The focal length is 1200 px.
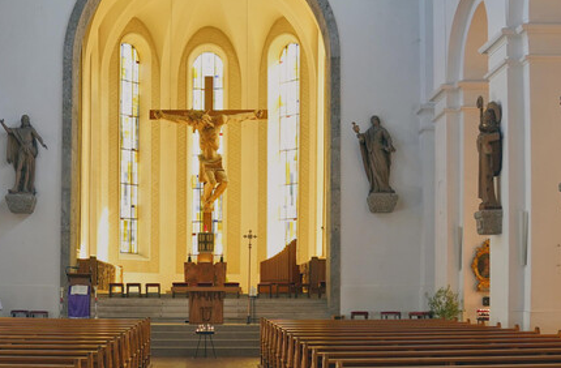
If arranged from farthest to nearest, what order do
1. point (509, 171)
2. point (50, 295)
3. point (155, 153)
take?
point (155, 153) → point (50, 295) → point (509, 171)

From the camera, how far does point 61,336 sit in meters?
10.3

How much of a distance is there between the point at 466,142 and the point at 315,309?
4334 millimetres

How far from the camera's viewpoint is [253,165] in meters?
26.8

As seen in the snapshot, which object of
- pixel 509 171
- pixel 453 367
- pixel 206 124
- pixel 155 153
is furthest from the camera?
pixel 155 153

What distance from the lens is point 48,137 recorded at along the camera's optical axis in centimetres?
1812

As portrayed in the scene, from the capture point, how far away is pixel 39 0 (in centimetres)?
1827

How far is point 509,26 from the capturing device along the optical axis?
42.3 feet

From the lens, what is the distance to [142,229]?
2645 cm

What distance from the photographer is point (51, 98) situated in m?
18.2

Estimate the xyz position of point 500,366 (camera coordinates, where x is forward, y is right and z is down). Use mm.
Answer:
(7003, 1241, 1026)

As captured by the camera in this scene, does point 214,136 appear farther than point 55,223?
Yes

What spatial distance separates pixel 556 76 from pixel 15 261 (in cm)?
907

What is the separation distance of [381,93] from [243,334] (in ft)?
13.9

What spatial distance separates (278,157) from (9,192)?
9577 millimetres

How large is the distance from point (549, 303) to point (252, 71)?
1524cm

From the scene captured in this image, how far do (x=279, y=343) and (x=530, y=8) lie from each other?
14.2 feet

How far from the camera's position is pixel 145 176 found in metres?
26.5

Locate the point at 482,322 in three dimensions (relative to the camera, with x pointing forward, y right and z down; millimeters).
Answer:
(13928, 2272, 1562)

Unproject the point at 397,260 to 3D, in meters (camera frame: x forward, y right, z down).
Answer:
(18.36, 1.75, 1.14)

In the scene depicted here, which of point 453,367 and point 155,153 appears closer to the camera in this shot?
point 453,367

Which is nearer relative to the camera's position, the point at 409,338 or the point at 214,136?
the point at 409,338

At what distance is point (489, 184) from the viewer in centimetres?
1343
